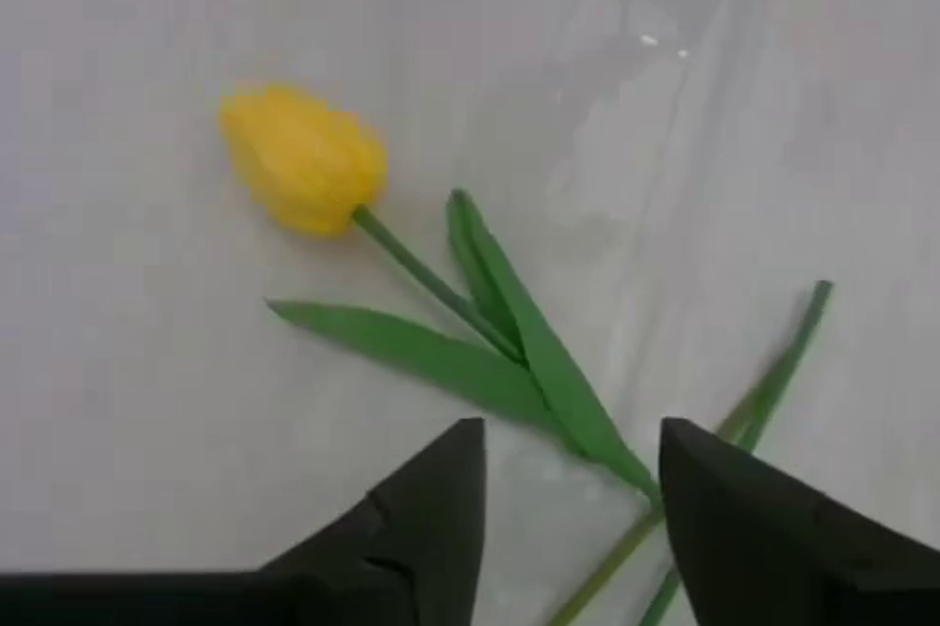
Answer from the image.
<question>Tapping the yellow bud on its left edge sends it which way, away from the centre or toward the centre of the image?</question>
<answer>Toward the centre.</answer>
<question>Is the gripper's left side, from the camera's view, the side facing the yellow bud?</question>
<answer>Yes.</answer>
